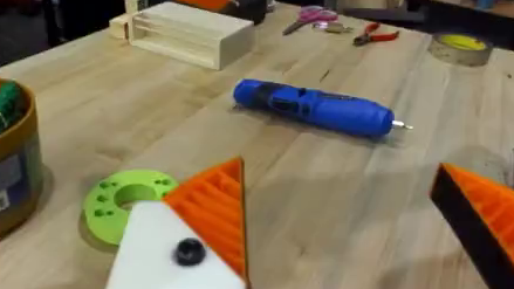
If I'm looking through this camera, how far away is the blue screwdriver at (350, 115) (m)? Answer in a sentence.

Looking through the camera, the blue screwdriver at (350, 115) is about 0.514 meters away.

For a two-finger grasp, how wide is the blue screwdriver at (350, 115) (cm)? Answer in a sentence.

Width-wise, the blue screwdriver at (350, 115) comes in at 4.2 centimeters.

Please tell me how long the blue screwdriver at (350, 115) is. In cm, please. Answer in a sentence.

The real-world length of the blue screwdriver at (350, 115) comes to approximately 23.7 centimeters.

